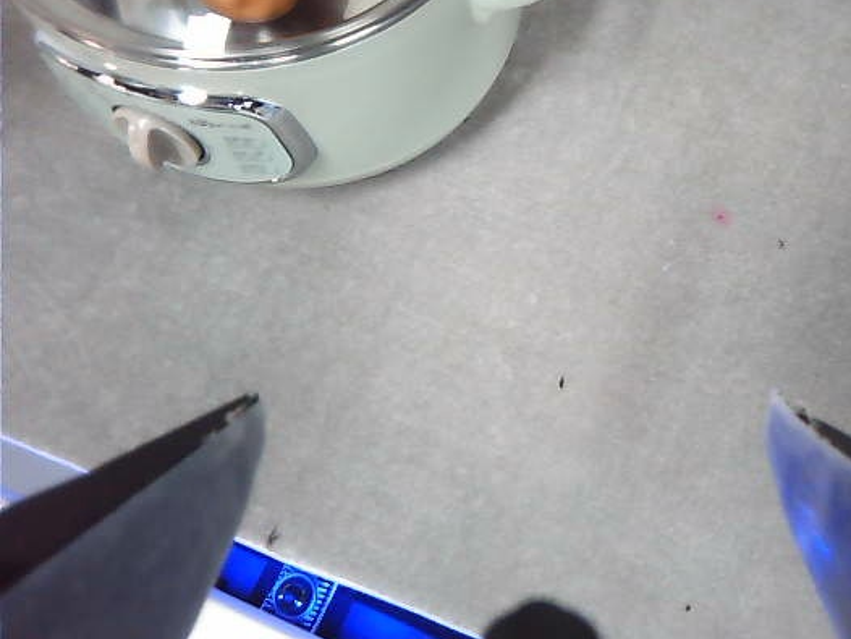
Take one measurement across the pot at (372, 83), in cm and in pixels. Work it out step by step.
Real size ≈ 21.8 cm
Opposite edges: (34, 38), (515, 38)
Apparent size = 515 - 34 = 481 px
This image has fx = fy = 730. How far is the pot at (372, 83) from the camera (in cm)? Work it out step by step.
Depth = focal length × real size / apparent size = 730 × 21.8 / 481 = 33.1 cm
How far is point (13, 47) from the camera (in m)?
0.44
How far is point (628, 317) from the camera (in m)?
0.41
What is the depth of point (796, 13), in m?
0.46
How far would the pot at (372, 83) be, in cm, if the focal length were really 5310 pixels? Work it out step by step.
Depth = focal length × real size / apparent size = 5310 × 21.8 / 481 = 240.7 cm
